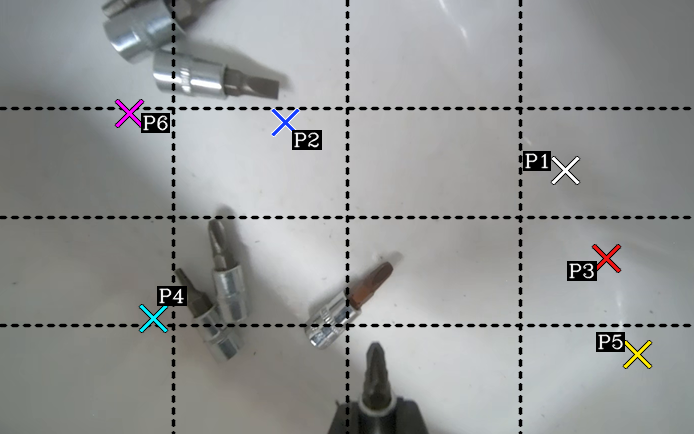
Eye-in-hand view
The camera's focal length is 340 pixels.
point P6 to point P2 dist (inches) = 1.8
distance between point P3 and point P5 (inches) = 1.7
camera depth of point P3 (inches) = 4.6
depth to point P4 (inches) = 4.9
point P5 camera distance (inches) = 4.9
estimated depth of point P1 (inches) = 4.1
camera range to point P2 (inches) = 4.4
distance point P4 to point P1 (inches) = 5.8
